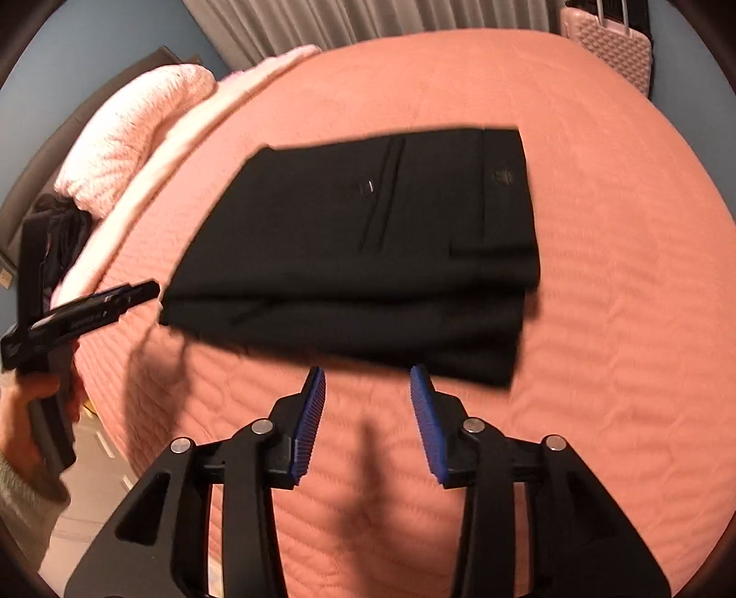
- the surface at (x=322, y=213) minus the surface at (x=539, y=358) depth: 7.0 cm
- nearer of the surface at (x=313, y=540) and the surface at (x=471, y=84): the surface at (x=313, y=540)
- the surface at (x=186, y=227) distance to camera: 35.6 cm
- spatial distance the surface at (x=300, y=367) to the surface at (x=186, y=227): 32.0 cm
